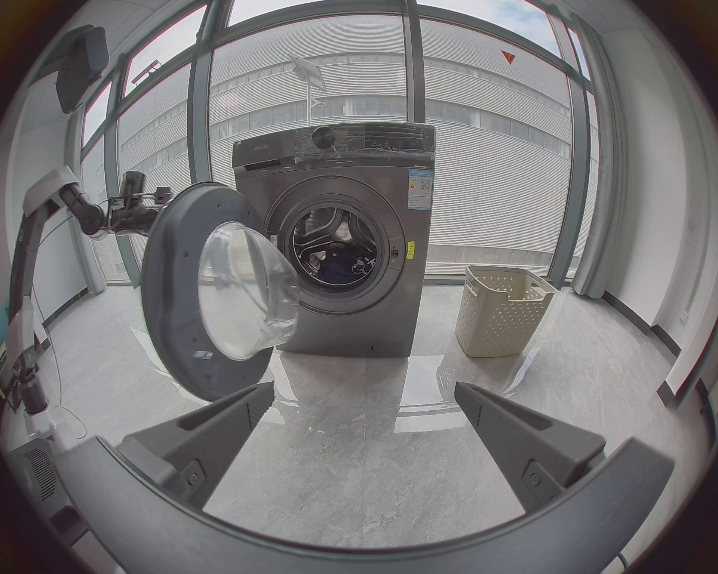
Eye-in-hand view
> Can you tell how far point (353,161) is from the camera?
46 centimeters
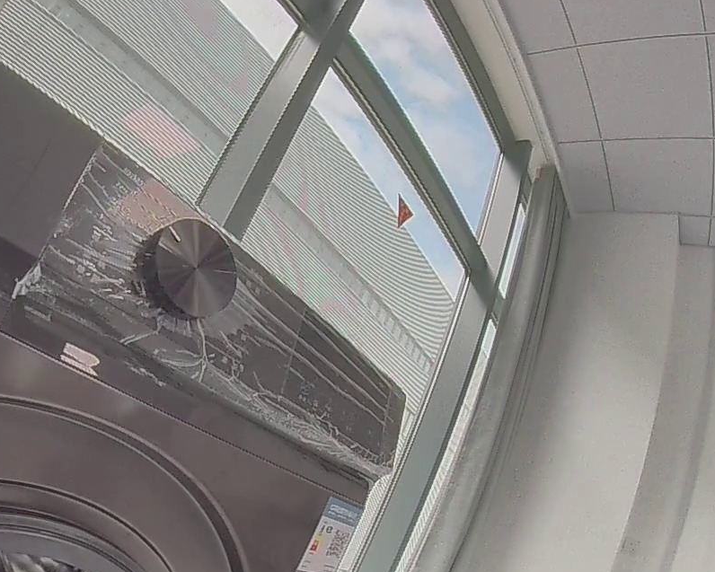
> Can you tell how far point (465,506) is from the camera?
208 centimeters
